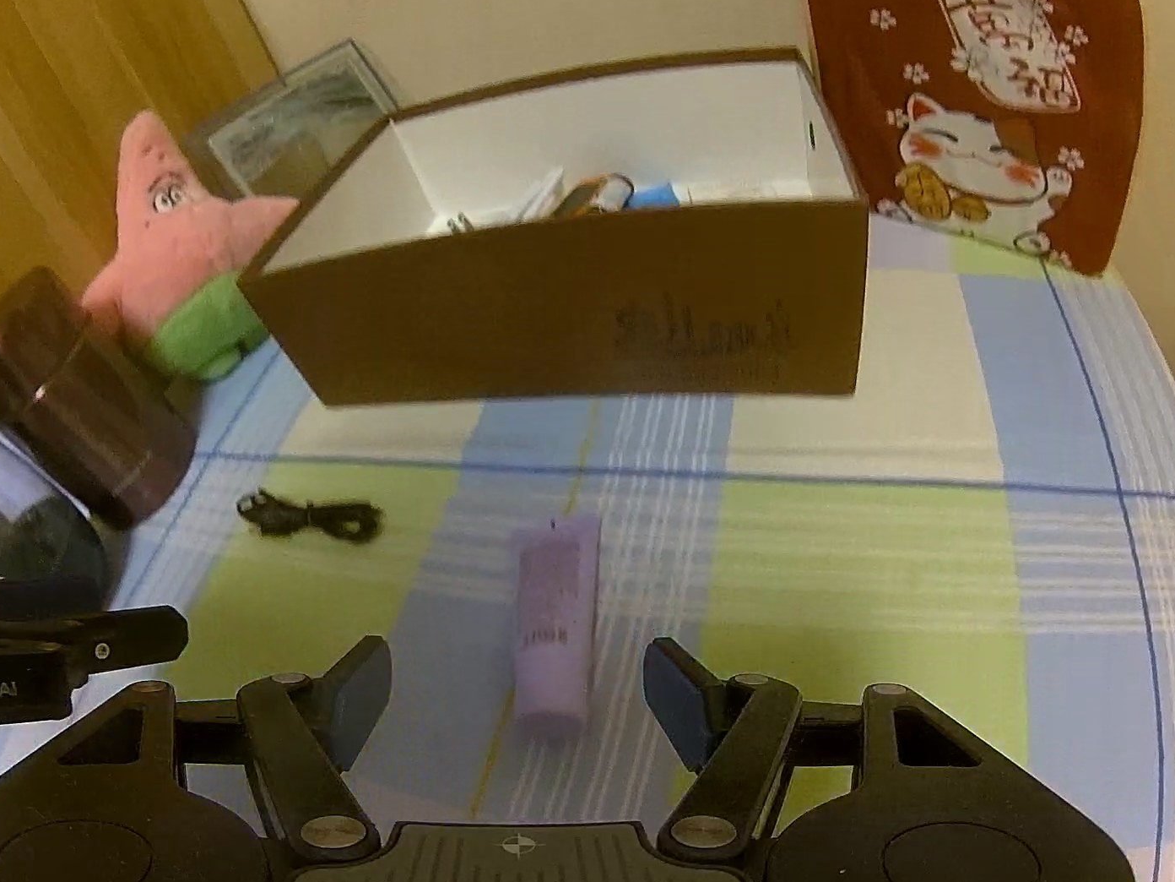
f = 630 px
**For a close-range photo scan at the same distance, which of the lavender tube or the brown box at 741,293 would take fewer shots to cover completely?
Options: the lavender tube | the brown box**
the lavender tube

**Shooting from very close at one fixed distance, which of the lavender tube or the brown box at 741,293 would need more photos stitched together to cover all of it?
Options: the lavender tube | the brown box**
the brown box

